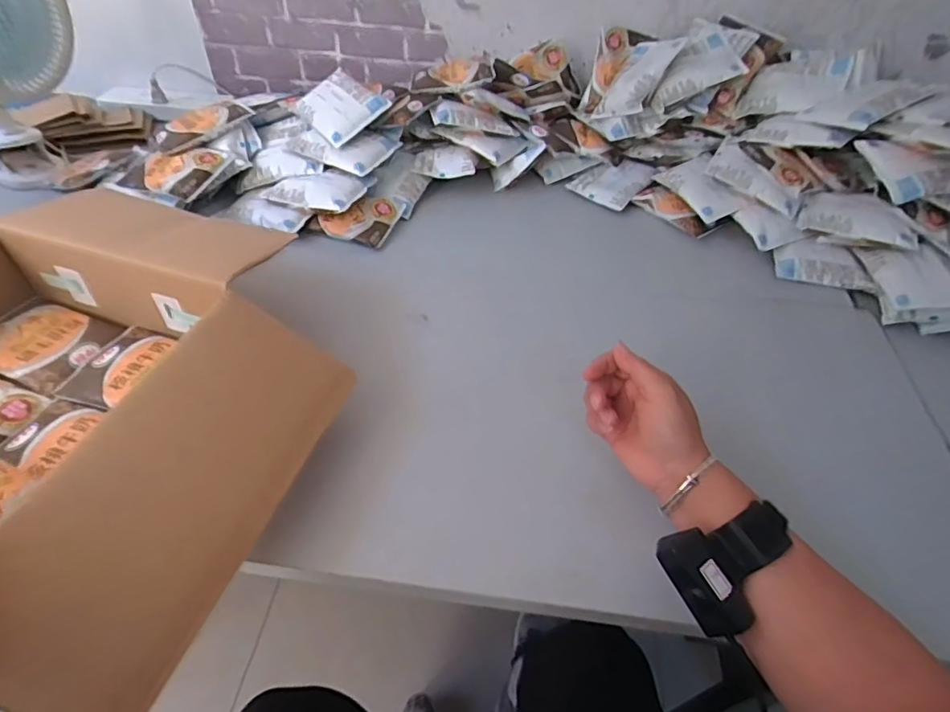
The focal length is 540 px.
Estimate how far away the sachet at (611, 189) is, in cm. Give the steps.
Edges: (565, 184), (649, 184)
Actual size ≈ 12.8 cm
Apparent size = 649 - 565 = 84 px
Depth = focal length * actual size / apparent size = 540 * 12.8 / 84 = 82.3 cm
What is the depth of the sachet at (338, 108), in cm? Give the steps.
Edges: (329, 142), (385, 95)
Actual size ≈ 10.2 cm
Apparent size = sqrt((385 - 329)^2 + (142 - 95)^2) = 73 px
Depth = focal length * actual size / apparent size = 540 * 10.2 / 73 = 75.5 cm
